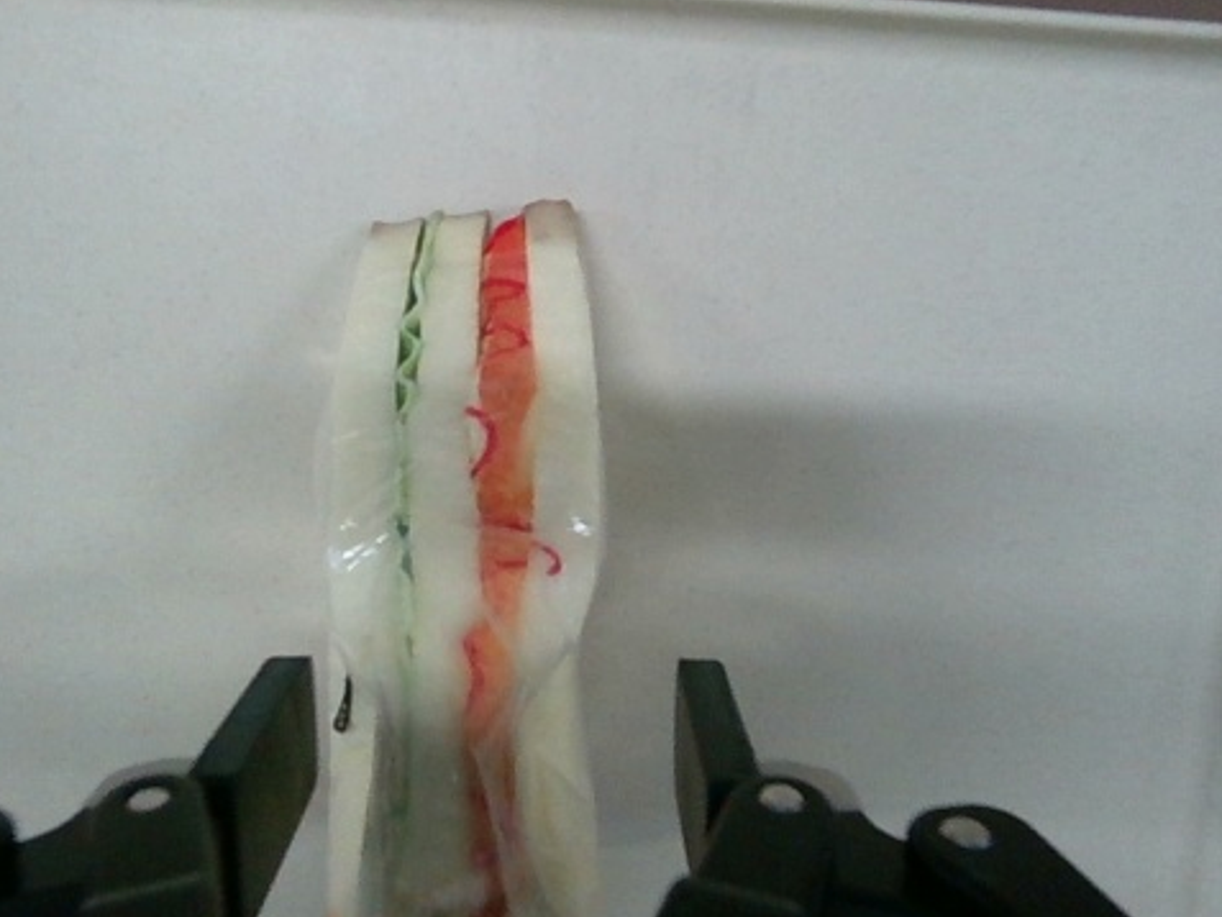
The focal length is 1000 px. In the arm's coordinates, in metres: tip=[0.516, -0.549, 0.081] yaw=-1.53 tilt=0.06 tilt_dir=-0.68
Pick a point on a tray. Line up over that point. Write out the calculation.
Tray: pixel (985, 303)
Going straight down, the gripper lands at: (499, 700)
Gap right in the image ~ 0.114 m
Gap up in the image ~ 0.060 m
Image right, in the arm's axes = (cos(yaw), sin(yaw)) = (cos(-1.53), sin(-1.53)) = (0.041, -0.999)
Image up, in the arm's axes = (-sin(yaw), cos(yaw)) = (0.999, 0.041)
Move = gap right * image right + gap up * image up = 0.114 * (0.041, -0.999) + 0.060 * (0.999, 0.041) = (0.065, -0.111) m
Target = tip + move = (0.516, -0.549) + (0.065, -0.111) = (0.581, -0.660) m
Length of the move = sqrt(0.065**2 + (-0.111)**2) = 0.129 m
Lined up to begin with (within 0.02 m)? 0.129 >= 0.02, so no
